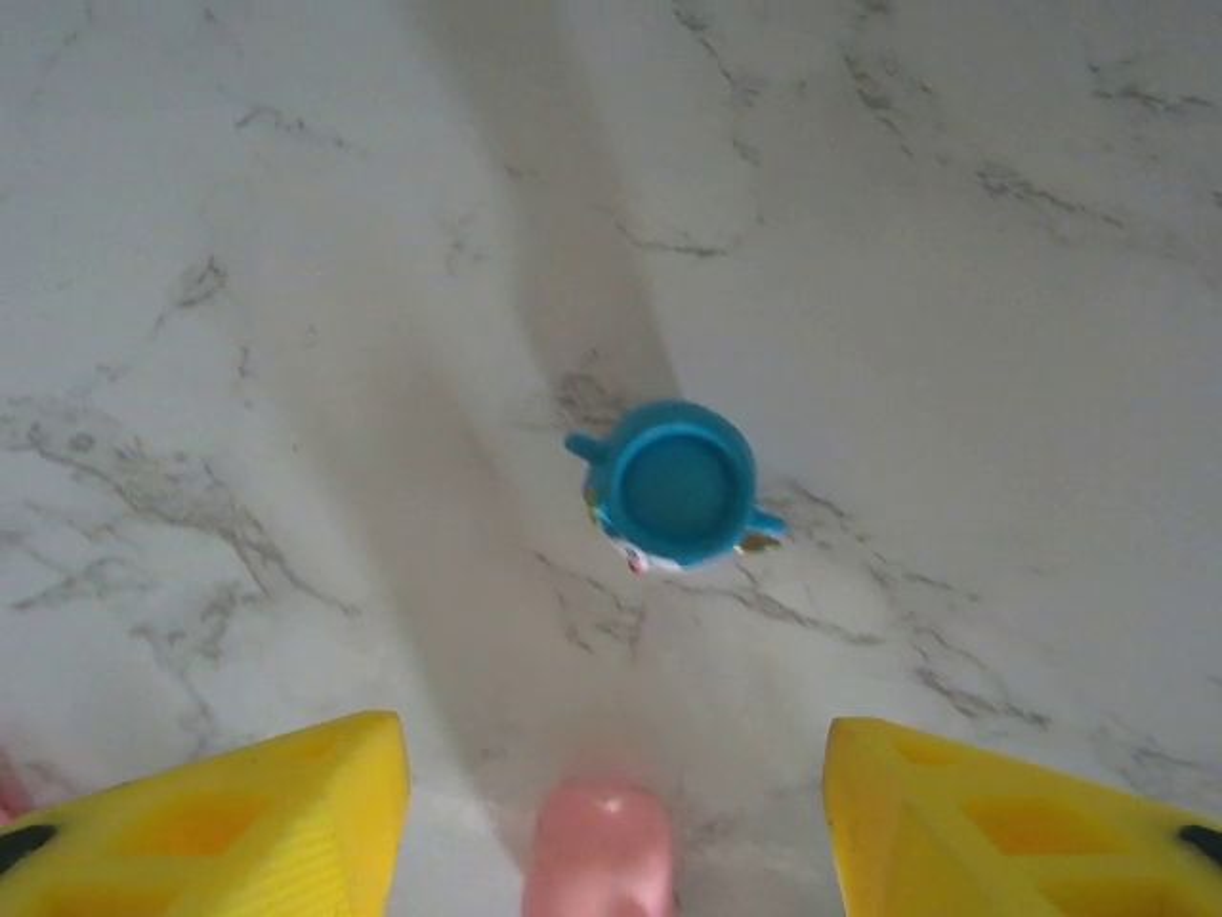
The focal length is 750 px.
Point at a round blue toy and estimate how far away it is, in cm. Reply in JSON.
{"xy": [673, 472], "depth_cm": 11.7}
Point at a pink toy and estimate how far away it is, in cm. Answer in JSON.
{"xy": [604, 841], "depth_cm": 14.0}
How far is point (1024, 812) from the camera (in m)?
0.070
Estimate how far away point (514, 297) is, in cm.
15.9
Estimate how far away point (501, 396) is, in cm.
16.0
